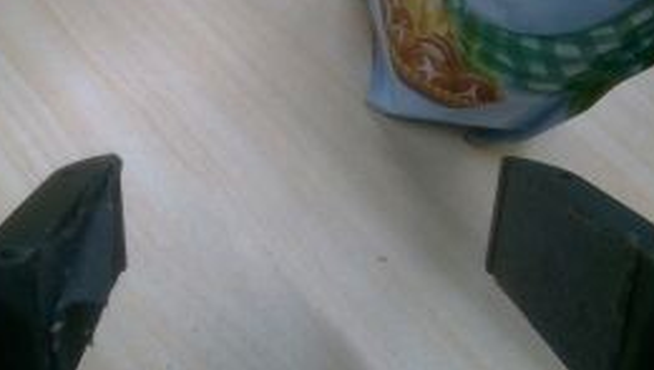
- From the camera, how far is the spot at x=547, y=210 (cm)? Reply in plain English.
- The depth of the spot at x=547, y=210 is 9.0 centimetres.
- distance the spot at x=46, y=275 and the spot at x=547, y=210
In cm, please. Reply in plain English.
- Between the spot at x=46, y=275 and the spot at x=547, y=210, the distance is 7.3 centimetres.
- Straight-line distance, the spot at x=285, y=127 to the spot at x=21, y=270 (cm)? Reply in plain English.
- The spot at x=21, y=270 lies at a distance from the spot at x=285, y=127 of about 11.8 centimetres.
